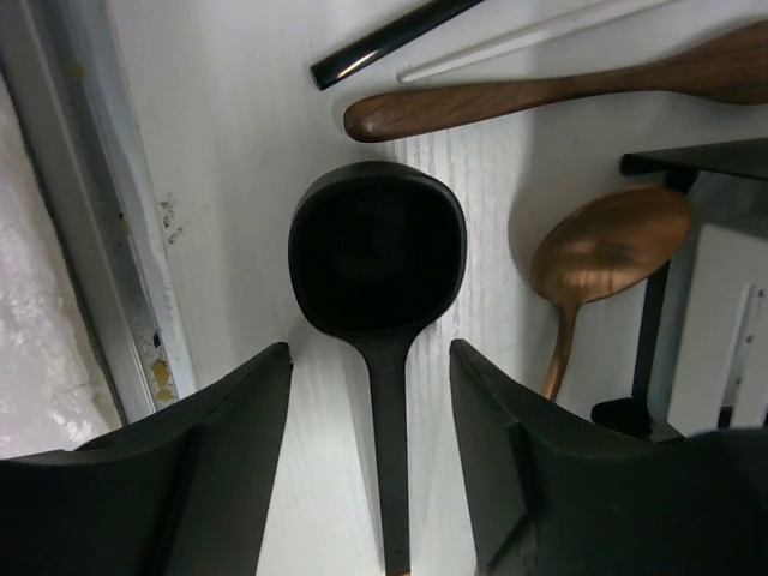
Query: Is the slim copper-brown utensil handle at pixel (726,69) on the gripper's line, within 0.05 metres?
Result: No
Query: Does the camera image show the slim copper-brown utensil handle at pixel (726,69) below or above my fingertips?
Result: Above
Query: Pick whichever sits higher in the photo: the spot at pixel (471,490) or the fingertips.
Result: The fingertips
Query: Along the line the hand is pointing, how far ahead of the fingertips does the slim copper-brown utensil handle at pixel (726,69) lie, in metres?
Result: 0.061 metres
